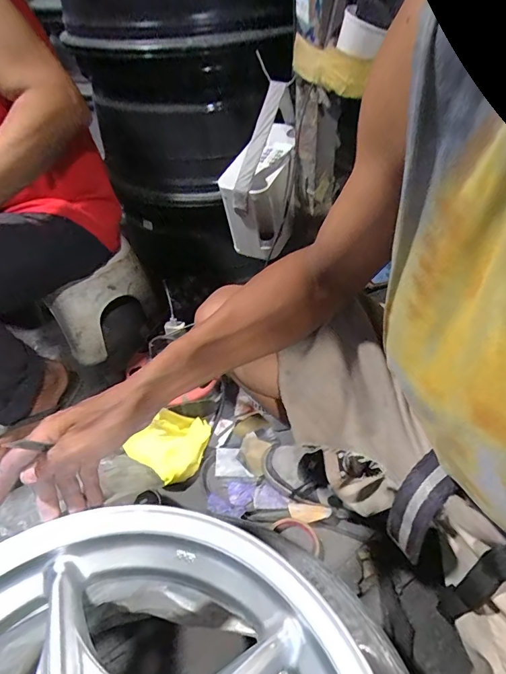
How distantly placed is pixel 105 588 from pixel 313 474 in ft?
1.271

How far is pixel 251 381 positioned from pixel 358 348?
136mm

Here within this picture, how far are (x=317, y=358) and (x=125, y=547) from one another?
0.907ft

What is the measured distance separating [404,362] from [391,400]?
0.369 ft

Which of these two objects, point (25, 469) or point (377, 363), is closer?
point (25, 469)

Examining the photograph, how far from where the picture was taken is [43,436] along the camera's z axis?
0.370m

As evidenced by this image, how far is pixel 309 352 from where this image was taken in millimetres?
475

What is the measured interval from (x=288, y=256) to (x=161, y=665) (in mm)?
580

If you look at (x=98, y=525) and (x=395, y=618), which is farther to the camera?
(x=395, y=618)

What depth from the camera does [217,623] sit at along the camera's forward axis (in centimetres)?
45.2

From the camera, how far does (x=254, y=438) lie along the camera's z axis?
2.638ft

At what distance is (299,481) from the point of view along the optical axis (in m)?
0.700

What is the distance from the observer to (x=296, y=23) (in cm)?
60.5

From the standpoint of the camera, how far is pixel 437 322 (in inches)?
11.31

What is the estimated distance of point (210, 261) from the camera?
97.5cm

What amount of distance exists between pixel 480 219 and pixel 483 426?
0.435 ft

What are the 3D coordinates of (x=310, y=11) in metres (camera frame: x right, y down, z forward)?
(0.081, -0.460, 0.575)

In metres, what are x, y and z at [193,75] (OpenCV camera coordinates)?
(-0.108, -0.476, 0.741)

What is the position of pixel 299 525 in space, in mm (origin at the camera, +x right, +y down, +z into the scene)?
(77, 316, 683)

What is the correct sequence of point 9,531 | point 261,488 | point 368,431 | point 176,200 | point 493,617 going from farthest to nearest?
point 176,200 > point 261,488 > point 9,531 > point 368,431 > point 493,617

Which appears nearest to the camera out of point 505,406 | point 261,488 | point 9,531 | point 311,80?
point 505,406

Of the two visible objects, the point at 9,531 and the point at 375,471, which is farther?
the point at 9,531

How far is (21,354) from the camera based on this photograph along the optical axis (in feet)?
2.243
